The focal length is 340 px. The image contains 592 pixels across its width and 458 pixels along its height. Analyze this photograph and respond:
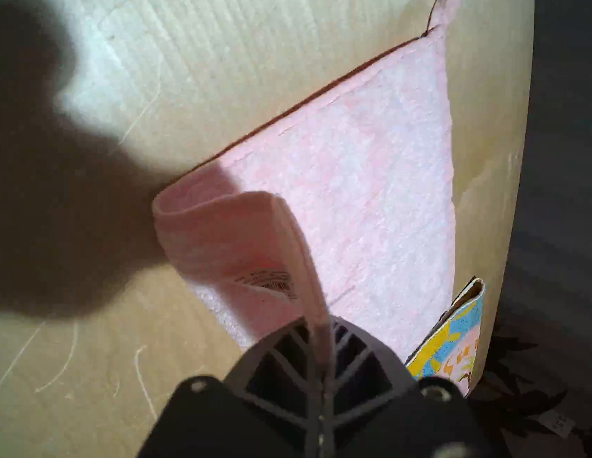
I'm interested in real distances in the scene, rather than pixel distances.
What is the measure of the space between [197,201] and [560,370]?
172.2 centimetres

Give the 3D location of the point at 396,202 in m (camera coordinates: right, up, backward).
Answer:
(0.075, 0.020, -0.250)

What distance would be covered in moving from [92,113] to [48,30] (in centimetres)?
3.2

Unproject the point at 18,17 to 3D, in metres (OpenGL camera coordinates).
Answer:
(-0.092, 0.068, -0.093)

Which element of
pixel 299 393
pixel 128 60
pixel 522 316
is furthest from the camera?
pixel 522 316

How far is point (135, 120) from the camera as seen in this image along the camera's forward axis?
0.130m

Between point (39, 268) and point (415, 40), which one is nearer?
point (39, 268)

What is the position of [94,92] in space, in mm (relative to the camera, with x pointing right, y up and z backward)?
(-73, 49, -117)

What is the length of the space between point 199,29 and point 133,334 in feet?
0.467

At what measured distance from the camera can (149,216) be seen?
14.9 cm

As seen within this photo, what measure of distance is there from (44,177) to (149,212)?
4.3 cm

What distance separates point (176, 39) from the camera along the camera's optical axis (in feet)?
0.417

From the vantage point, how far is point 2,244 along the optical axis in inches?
4.58

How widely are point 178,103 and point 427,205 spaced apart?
0.217 m

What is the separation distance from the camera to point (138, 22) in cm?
11.6

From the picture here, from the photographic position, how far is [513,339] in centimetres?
127.0

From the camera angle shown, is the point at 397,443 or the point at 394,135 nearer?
the point at 397,443

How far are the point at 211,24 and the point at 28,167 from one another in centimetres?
8.8

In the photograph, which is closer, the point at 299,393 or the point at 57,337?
the point at 299,393

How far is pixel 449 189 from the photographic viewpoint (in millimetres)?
295

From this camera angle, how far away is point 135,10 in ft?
0.375

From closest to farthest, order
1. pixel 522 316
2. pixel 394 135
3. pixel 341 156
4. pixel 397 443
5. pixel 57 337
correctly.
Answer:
pixel 397 443, pixel 57 337, pixel 341 156, pixel 394 135, pixel 522 316

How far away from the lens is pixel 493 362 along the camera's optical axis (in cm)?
127.4
